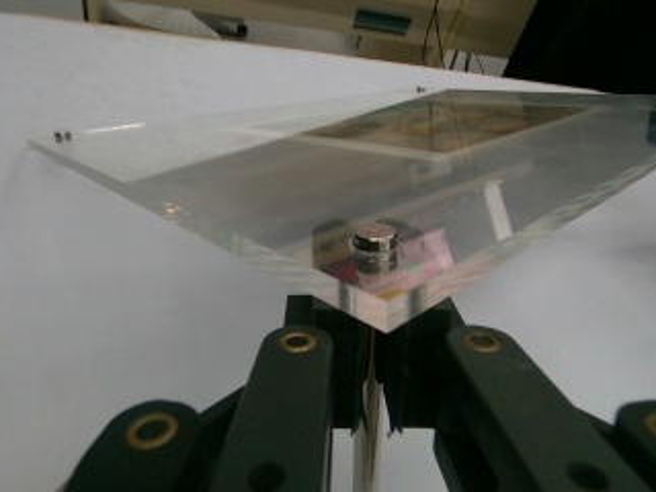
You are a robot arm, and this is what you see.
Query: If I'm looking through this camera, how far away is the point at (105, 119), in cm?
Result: 26.9
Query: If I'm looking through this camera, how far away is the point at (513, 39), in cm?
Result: 171.8
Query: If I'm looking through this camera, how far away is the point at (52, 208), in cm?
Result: 20.6
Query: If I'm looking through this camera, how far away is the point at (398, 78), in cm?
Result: 44.8
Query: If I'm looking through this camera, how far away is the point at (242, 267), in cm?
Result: 21.0
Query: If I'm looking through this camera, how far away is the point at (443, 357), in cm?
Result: 7.4
